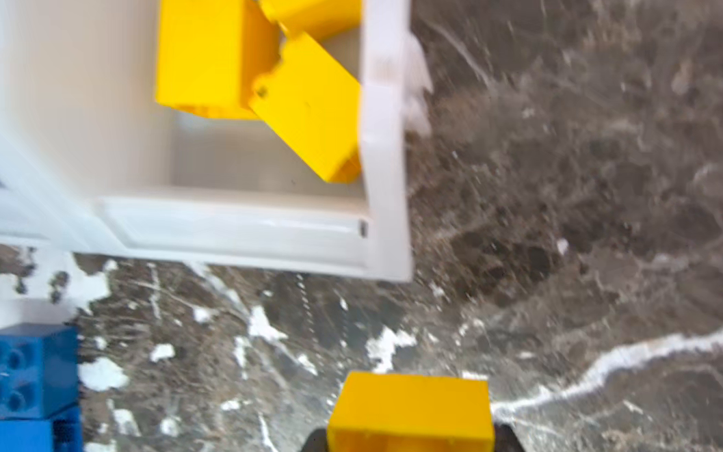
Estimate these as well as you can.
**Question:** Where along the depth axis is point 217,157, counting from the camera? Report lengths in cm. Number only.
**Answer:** 20.4

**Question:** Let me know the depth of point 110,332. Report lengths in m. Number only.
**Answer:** 0.225

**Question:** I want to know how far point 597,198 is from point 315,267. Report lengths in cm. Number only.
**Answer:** 10.9

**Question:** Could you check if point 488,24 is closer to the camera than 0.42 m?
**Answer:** Yes.

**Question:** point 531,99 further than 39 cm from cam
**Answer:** No.

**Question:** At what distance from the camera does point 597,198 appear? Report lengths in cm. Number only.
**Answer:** 16.9

